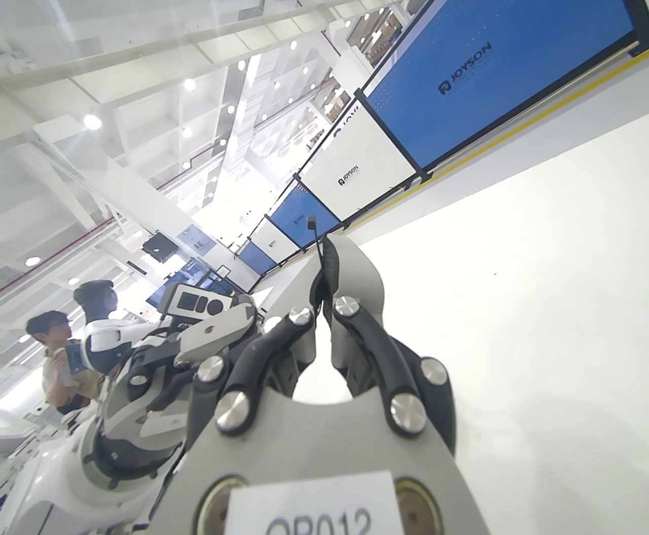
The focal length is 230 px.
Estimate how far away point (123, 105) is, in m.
2.996
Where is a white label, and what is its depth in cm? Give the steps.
Pixel: (359, 504)
Edge pixels: (229, 503), (397, 503)
Span in the image = 397 - 229 = 168 px
Actual span ~ 3.2 cm
Depth = focal length * actual span / span in the image = 230 * 3.2 / 168 = 4.4 cm
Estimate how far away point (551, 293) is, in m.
0.225
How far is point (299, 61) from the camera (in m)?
4.932
